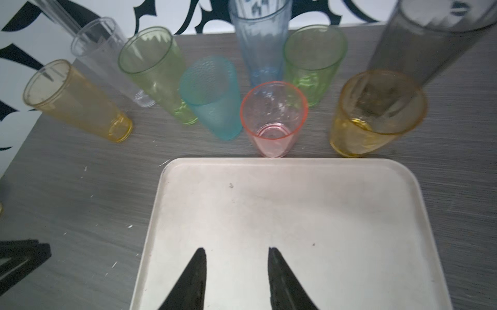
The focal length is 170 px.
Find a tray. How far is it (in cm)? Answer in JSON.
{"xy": [309, 209], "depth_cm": 25.3}
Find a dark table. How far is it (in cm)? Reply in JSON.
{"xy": [67, 182], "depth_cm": 37.8}
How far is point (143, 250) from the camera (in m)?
0.289
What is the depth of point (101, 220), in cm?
32.6
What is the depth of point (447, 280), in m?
0.199
